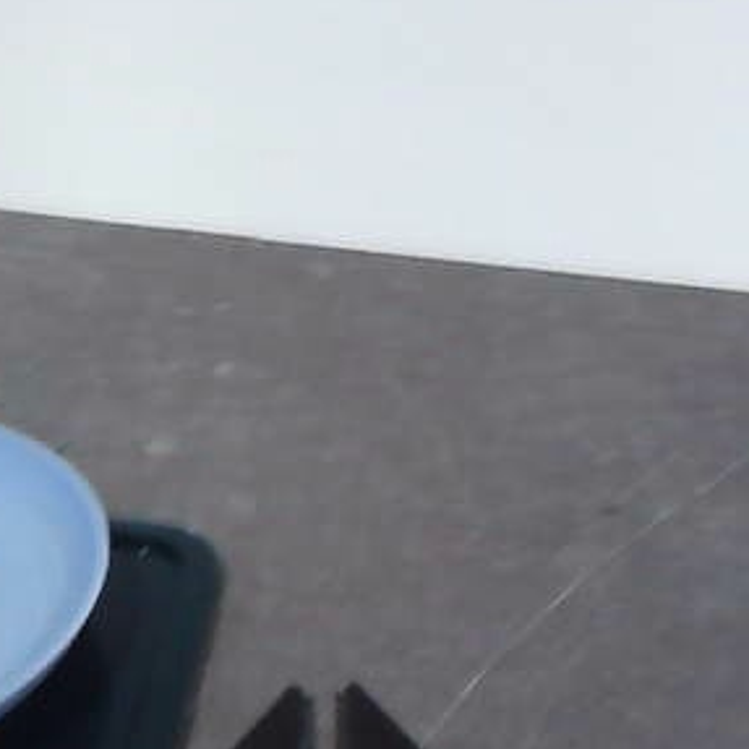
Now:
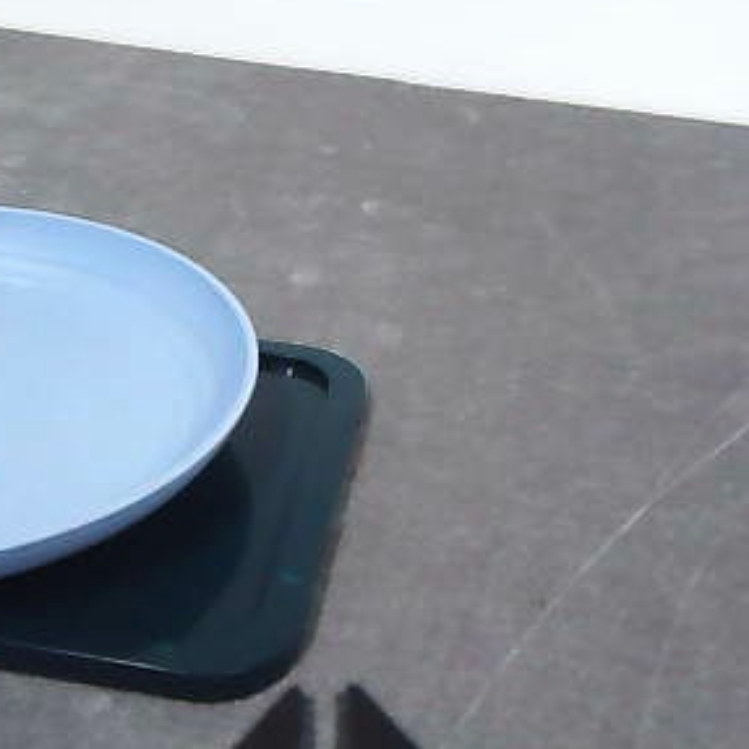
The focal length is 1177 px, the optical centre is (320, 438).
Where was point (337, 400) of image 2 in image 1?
[190, 579]
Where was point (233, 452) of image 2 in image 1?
[90, 640]
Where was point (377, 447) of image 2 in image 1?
[230, 624]
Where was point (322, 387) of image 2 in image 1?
[175, 566]
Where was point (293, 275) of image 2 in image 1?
[149, 446]
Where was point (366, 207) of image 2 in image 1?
[221, 370]
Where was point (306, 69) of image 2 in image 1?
[164, 228]
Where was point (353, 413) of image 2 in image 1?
[206, 592]
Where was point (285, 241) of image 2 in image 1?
[143, 410]
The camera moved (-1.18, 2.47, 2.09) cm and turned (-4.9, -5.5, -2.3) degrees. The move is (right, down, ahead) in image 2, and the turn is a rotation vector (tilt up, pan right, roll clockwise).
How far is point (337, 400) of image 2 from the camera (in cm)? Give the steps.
Same point in image 1: (190, 579)
Lens distortion: small
Without the rotation = (190, 579) rotated by (4.9, 5.5, 2.3) degrees = (301, 474)
Parallax in y = 474 - 400 = 74 px
Pixels from centre = 474 - 438 = 36 px
Depth = (focal length * move down - pixels from centre * move ahead) / parallax = (1177 * 2.47 - 36 * 2.09) / 74 = (2907.19 - 75.24) / 74 = 2831.95 / 74 = 38.3 cm
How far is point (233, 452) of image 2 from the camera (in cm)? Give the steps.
Same point in image 1: (90, 640)
Lens distortion: small
Without the rotation = (90, 640) rotated by (4.9, 5.5, 2.3) degrees = (202, 529)
Parallax in y = 529 - 452 = 77 px
Pixels from centre = 529 - 438 = 91 px
Depth = (focal length * move down - pixels from centre * move ahead) / parallax = (1177 * 2.47 - 91 * 2.09) / 77 = (2907.19 - 190.19) / 77 = 2717 / 77 = 35.3 cm
